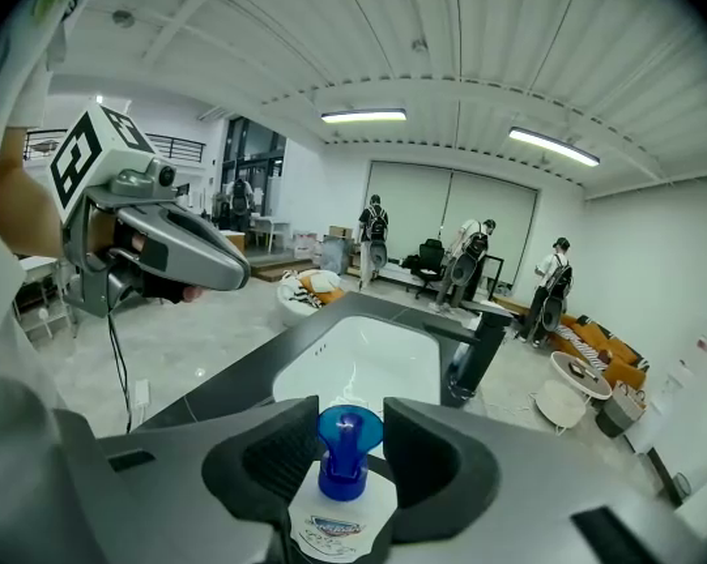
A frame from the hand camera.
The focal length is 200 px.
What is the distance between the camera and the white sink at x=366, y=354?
approx. 59.6 centimetres
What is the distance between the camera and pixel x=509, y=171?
approx. 310.7 centimetres
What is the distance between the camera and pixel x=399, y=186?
approx. 401.3 centimetres
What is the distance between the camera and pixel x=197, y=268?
approx. 11.7 centimetres
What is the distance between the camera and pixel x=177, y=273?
approx. 11.2 centimetres
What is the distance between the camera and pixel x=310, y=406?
approx. 8.6 centimetres
